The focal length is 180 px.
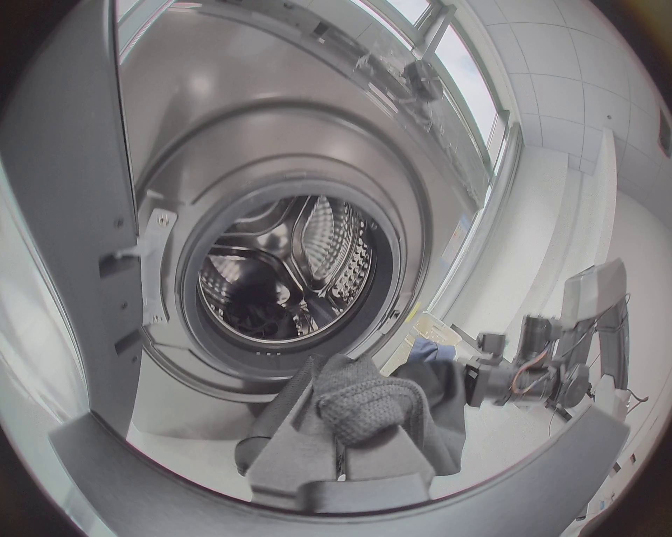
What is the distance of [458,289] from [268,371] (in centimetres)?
229.0

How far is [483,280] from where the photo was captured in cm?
184.0

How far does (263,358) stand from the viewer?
292mm

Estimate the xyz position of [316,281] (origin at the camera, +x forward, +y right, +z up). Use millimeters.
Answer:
(606, -65, -47)

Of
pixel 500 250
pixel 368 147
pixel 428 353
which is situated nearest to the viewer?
pixel 368 147

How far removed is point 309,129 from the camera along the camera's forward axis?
149 mm

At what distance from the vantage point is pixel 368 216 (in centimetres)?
24.6

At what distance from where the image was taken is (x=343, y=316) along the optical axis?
38.7 cm

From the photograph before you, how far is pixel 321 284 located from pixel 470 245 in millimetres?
2039

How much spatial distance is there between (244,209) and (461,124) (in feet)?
1.144

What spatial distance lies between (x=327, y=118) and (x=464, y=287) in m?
2.501

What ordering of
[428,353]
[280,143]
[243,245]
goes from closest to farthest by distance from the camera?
[280,143] < [243,245] < [428,353]

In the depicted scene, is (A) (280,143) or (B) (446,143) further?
(B) (446,143)

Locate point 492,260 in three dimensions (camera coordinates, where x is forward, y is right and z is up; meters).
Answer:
(1.771, 1.896, 0.084)

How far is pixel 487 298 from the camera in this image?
179.4cm

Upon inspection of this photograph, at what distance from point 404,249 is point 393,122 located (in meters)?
0.179

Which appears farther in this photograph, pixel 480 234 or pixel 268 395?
pixel 480 234

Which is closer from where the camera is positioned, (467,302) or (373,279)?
(373,279)

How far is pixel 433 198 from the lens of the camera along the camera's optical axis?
0.812ft

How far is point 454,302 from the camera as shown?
2.061m

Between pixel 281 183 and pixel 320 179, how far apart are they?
3.9 cm

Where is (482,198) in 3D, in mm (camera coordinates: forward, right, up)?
(303, 309, 146)

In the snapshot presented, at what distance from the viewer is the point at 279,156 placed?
0.150 metres
